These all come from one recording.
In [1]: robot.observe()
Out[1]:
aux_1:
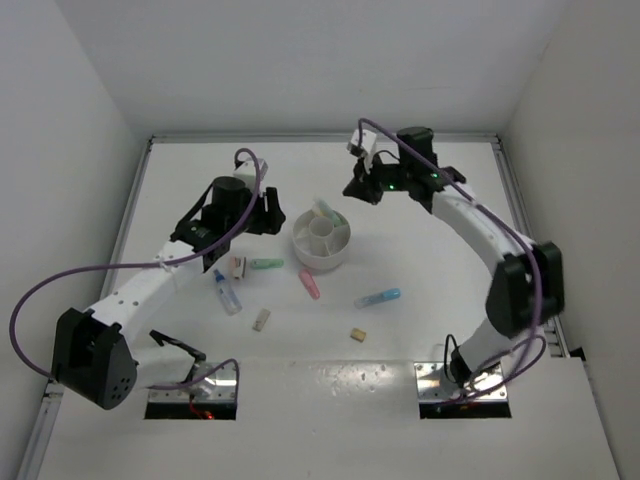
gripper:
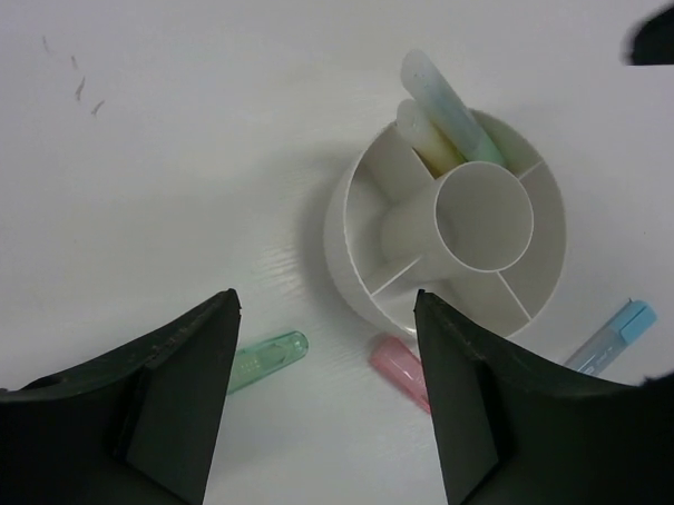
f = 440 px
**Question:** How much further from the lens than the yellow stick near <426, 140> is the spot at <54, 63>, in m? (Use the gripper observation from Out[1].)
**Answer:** about 0.050 m

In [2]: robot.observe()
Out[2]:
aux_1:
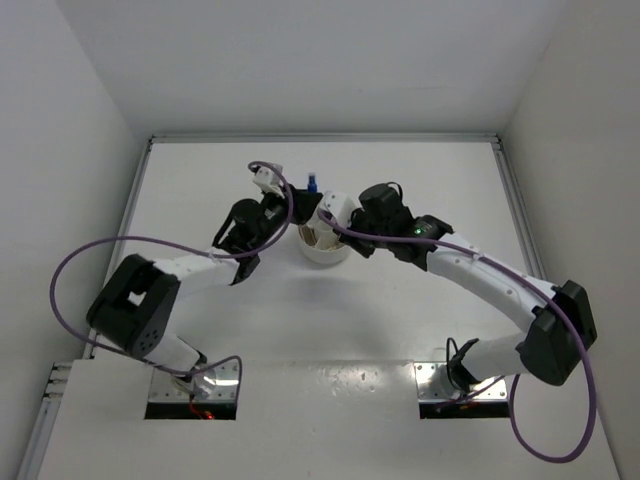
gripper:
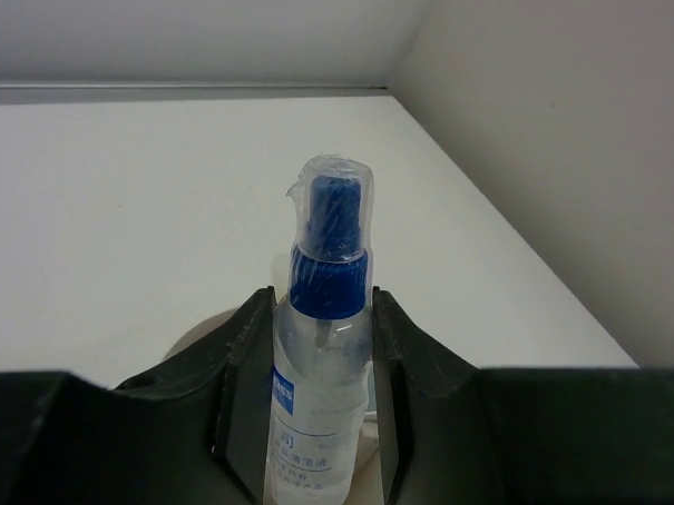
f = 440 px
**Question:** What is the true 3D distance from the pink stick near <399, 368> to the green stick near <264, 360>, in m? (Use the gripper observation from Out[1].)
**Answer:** about 0.100 m

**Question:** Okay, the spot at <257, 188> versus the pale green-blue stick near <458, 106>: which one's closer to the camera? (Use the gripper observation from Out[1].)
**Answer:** the pale green-blue stick near <458, 106>

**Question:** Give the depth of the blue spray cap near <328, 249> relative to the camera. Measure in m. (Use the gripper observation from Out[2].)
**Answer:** about 0.117 m

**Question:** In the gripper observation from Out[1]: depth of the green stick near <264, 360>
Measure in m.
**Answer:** about 0.307 m

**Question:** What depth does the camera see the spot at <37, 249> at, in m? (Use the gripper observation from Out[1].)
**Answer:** about 0.294 m

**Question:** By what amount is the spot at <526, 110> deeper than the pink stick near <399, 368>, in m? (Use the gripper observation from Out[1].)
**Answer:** about 0.061 m

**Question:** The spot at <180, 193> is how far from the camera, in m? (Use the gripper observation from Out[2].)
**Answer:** about 0.425 m

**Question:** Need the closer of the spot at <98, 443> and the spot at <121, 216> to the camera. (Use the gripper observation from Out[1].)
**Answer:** the spot at <98, 443>

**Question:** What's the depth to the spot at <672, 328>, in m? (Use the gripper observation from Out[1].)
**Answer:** about 0.398 m

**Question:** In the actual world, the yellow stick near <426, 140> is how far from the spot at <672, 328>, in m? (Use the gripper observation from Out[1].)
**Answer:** about 0.325 m

